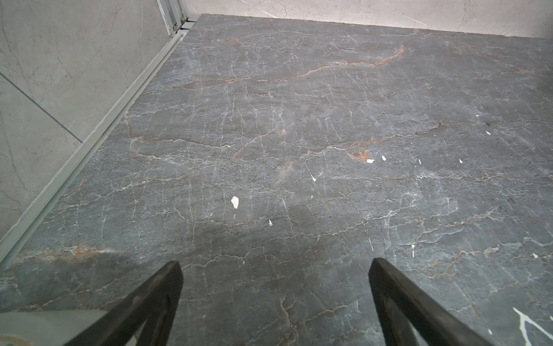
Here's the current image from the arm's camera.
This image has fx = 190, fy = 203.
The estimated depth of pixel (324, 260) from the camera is 5.5 inches.
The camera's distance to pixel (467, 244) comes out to 5.7 inches.
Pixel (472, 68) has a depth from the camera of 10.5 inches.
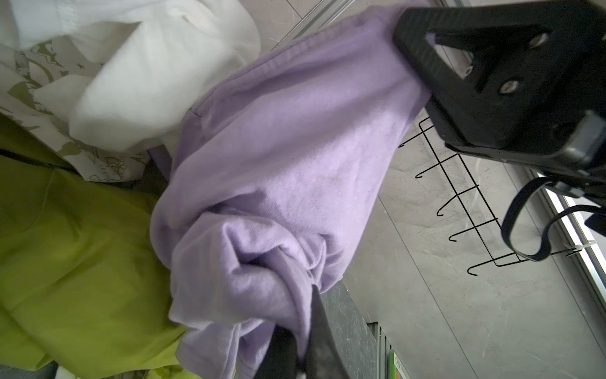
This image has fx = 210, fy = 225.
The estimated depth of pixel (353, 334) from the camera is 19.6 inches.
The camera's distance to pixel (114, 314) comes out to 6.3 inches.
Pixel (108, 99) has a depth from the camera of 5.7 inches.
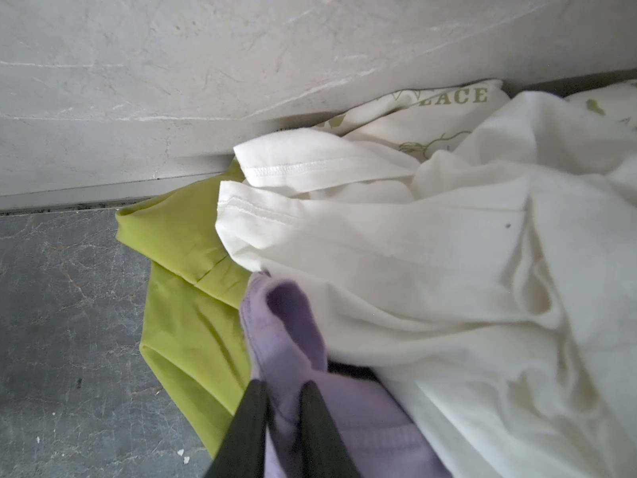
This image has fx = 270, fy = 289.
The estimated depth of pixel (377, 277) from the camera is 4.8 inches.
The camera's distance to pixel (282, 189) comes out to 6.8 inches.
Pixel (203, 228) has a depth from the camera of 7.0 inches.
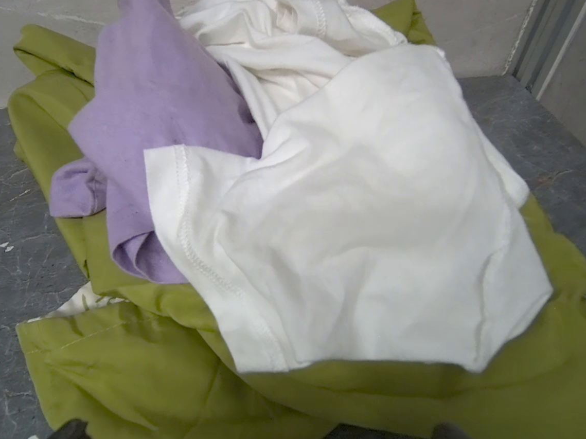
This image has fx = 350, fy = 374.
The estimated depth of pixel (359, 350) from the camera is 5.9 inches.
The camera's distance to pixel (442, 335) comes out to 5.8 inches.
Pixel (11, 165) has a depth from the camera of 12.1 inches.
